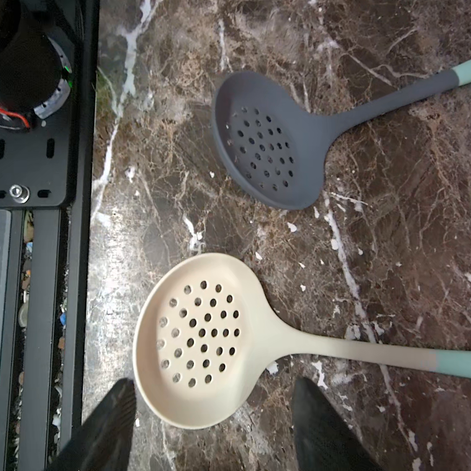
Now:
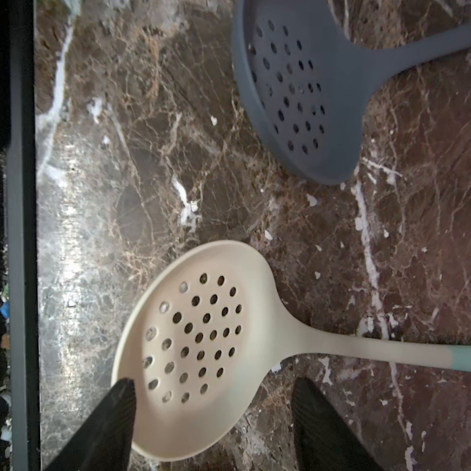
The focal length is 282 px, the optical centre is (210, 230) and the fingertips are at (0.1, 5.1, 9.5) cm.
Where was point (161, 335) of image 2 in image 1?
[171, 324]
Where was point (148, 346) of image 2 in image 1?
[161, 331]
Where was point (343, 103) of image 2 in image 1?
[308, 154]
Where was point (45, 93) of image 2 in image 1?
[98, 166]
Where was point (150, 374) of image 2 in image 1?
[162, 355]
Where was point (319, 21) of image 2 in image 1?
[282, 102]
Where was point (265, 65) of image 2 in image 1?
[239, 134]
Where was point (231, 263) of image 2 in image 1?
[226, 273]
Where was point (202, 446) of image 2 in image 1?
[209, 423]
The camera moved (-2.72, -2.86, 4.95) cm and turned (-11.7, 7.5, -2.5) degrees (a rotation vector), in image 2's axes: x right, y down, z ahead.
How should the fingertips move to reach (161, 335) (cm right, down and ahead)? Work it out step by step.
Same point in image 1: (171, 324)
Lens distortion: small
Without the rotation = (171, 324) rotated by (11.7, -7.5, 2.5) degrees = (132, 262)
Shift in y = 262 - 335 = -73 px
Pixels from centre = 262 - 230 = 32 px
Depth = (focal length * move down - pixels from centre * move ahead) / shift = (282 * (-2.86) - 32 * 4.95) / (-73) = (-806.52 - 158.4) / (-73) = -964.92 / (-73) = 13.2 cm
Right of the camera: about -2.3 cm
Down from the camera: about 4.6 cm
From the fingertips = (right, down, depth) - fingertips = (-2.3, 4.6, 13.2) - (0.1, 5.1, 9.5) = (-2.4, -0.5, 3.7) cm
Would the fingertips close on that exact spot? no
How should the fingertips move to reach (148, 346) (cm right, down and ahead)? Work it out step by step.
Same point in image 1: (161, 331)
Lens distortion: small
Without the rotation = (161, 331) rotated by (11.7, -7.5, 2.5) degrees = (122, 269)
Shift in y = 269 - 346 = -77 px
Pixels from centre = 269 - 230 = 39 px
Depth = (focal length * move down - pixels from centre * move ahead) / shift = (282 * (-2.86) - 39 * 4.95) / (-77) = (-806.52 - 193.05) / (-77) = -999.57 / (-77) = 13.0 cm
Right of the camera: about -2.9 cm
Down from the camera: about 5.0 cm
From the fingertips = (right, down, depth) - fingertips = (-2.9, 5.0, 13.0) - (0.1, 5.1, 9.5) = (-3.0, -0.1, 3.5) cm
Would the fingertips close on that exact spot? no
